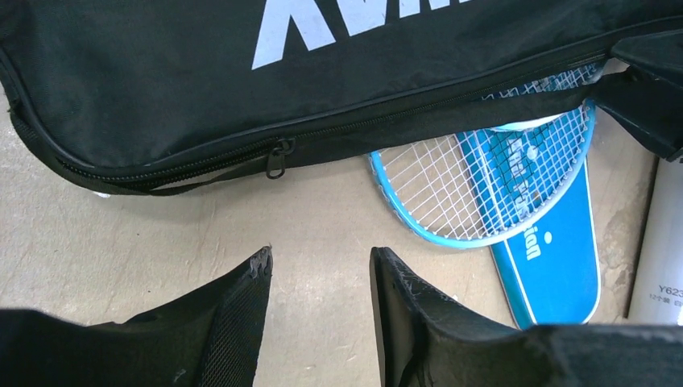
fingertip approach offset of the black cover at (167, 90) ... 6cm
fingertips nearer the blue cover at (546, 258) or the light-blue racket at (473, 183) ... The light-blue racket
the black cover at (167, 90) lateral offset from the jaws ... Left 7cm
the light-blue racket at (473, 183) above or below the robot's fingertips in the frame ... Above
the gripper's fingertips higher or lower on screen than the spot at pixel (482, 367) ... Higher
